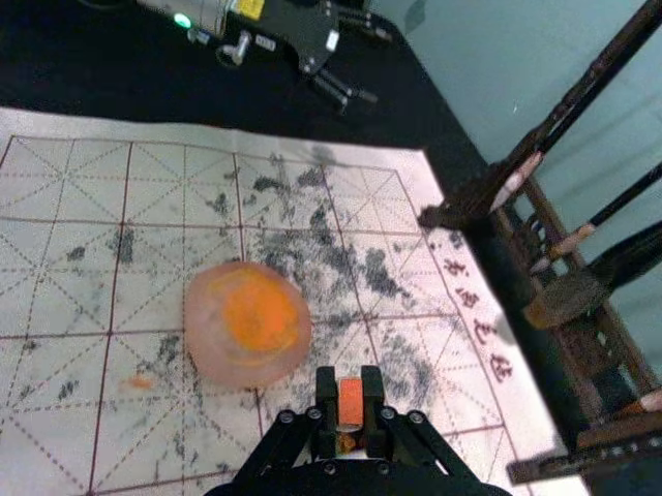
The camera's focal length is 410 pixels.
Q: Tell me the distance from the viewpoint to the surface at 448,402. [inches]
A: It's roughly 12.9 inches from the lens.
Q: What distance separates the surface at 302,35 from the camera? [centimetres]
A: Depth: 35.7 centimetres.
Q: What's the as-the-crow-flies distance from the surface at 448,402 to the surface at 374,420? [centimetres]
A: My estimate is 20.8 centimetres.
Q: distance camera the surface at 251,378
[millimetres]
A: 285 millimetres from the camera.
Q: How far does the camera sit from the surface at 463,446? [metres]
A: It's roughly 0.308 metres from the lens.
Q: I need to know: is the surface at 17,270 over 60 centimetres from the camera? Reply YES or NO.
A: NO.
